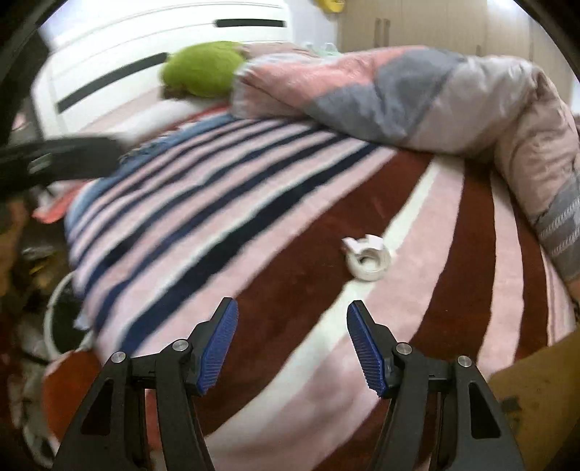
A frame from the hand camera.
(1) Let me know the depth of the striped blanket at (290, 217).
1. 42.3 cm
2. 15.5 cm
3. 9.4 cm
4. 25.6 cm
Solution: 4. 25.6 cm
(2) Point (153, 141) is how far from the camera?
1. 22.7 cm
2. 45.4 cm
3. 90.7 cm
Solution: 2. 45.4 cm
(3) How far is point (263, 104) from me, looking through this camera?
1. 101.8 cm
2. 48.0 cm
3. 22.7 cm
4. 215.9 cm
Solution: 2. 48.0 cm
